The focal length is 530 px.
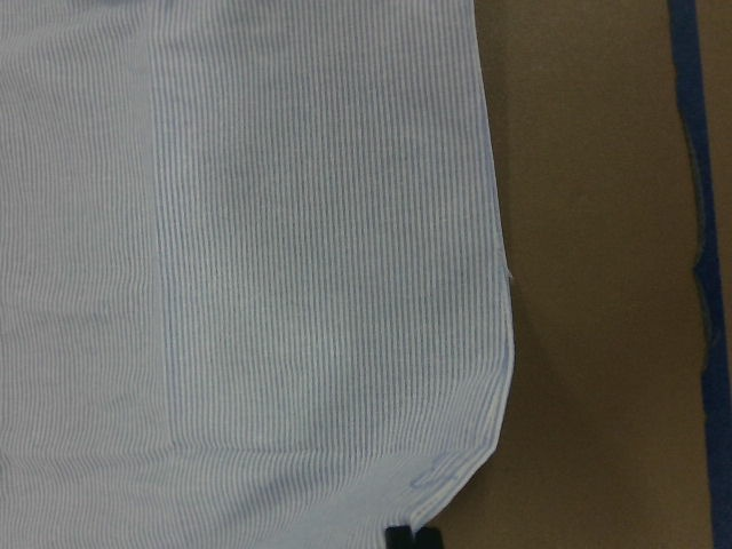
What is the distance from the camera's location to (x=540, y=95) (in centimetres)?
21.6

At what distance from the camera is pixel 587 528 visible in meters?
0.21

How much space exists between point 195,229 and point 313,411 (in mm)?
99

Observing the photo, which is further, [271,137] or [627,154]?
[271,137]

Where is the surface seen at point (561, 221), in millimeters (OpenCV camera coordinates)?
(78, -21, 214)

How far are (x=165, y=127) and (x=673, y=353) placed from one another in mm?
238

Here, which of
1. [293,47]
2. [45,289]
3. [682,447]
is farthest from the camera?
[45,289]

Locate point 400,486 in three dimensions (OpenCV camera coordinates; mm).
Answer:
(13, 83, 205)

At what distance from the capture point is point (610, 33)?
0.692ft

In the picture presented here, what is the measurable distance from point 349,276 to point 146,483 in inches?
5.37

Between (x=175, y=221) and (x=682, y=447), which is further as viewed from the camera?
(x=175, y=221)

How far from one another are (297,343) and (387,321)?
41mm

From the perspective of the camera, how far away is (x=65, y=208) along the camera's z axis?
10.11 inches

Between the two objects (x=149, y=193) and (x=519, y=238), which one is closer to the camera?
(x=519, y=238)

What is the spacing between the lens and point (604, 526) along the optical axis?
0.693ft

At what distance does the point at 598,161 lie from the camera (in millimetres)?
212

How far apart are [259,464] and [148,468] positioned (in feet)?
0.18

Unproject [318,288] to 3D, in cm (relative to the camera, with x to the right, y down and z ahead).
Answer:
(-2.2, 0.7, 23.3)

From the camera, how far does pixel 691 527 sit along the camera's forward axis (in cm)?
20.5

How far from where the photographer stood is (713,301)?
0.20 m

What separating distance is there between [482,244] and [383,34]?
0.10 meters

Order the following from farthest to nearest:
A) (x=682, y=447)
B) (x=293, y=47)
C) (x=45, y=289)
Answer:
(x=45, y=289)
(x=293, y=47)
(x=682, y=447)

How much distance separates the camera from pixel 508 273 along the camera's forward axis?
218 millimetres
